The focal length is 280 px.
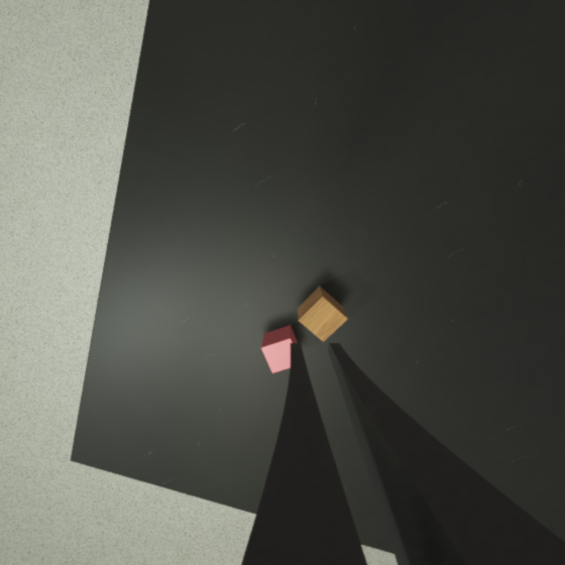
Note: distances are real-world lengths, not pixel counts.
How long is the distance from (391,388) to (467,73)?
369 mm

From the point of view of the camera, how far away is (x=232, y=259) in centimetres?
33.9

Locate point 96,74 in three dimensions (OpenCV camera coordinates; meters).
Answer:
(-0.604, -0.676, 0.914)

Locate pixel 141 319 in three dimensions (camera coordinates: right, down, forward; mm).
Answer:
(-183, 48, 365)

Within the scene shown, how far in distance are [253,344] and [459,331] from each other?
26.3cm

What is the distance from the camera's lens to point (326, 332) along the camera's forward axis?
31.9 centimetres

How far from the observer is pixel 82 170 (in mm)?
1000

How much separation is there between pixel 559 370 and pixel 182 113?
1.826ft

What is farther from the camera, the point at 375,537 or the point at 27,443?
the point at 27,443

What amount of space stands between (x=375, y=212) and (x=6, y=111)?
4.322ft

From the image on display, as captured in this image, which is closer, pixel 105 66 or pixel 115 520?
pixel 105 66

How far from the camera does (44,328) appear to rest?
1.186 meters

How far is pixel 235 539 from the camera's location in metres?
1.518

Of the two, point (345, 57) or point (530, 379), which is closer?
point (345, 57)

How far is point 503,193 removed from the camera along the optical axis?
308mm

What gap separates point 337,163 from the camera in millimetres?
305

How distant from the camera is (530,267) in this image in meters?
0.331
